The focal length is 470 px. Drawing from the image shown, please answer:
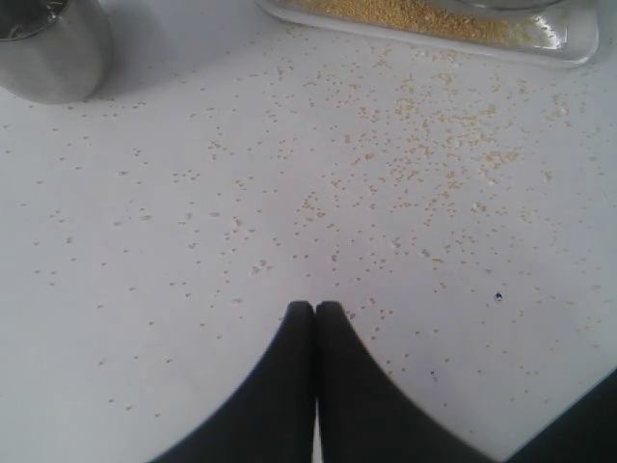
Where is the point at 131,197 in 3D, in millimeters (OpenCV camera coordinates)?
(-108, -8, 292)

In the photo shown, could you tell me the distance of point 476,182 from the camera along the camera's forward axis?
32.2 cm

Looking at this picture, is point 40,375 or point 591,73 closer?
point 40,375

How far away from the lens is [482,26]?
355 mm

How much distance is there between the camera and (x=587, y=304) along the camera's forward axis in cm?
30.3

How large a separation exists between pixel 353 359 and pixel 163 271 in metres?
0.216

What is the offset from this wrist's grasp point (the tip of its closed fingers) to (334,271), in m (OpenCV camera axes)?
(0.015, 0.006, 0.173)

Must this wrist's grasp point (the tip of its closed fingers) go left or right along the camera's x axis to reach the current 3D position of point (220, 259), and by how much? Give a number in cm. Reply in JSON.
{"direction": "left", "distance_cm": 5.4}

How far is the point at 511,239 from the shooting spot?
31.2 cm

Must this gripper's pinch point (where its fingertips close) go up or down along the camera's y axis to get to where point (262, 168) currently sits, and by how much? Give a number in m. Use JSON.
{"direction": "up", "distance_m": 0.059}

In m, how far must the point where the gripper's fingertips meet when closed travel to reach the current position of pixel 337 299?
0.170

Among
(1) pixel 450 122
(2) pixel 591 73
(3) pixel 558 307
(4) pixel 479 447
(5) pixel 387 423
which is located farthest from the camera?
(2) pixel 591 73

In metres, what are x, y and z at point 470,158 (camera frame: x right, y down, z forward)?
(0.112, -0.036, 0.327)

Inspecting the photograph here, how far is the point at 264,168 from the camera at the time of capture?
30.8 cm

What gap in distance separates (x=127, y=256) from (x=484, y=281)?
21.9 cm

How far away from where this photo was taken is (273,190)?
11.99 inches

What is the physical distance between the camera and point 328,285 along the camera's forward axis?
0.289m

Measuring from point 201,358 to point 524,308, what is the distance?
0.199 meters

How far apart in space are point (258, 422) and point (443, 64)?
0.329 metres

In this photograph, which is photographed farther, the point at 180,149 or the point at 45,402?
the point at 180,149

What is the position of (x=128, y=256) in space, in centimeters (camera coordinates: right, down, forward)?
(-10.6, 2.7, 28.2)

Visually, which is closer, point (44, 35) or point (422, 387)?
point (44, 35)

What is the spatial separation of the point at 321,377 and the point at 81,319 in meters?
0.226

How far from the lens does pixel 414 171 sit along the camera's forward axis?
32.0 cm

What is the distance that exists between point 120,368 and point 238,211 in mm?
110

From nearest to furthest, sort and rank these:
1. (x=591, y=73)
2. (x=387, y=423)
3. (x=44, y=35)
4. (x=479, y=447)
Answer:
(x=387, y=423), (x=44, y=35), (x=479, y=447), (x=591, y=73)

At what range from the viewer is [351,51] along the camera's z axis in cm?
34.1
